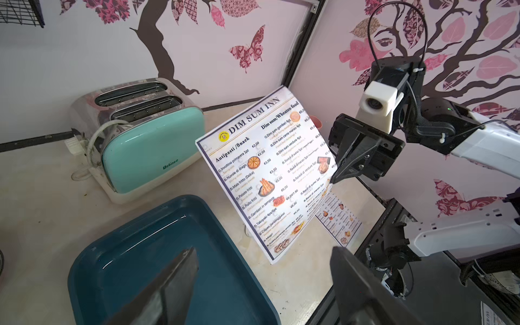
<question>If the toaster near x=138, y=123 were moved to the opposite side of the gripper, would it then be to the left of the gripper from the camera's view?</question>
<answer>no</answer>
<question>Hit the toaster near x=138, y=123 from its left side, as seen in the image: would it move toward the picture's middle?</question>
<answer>yes</answer>
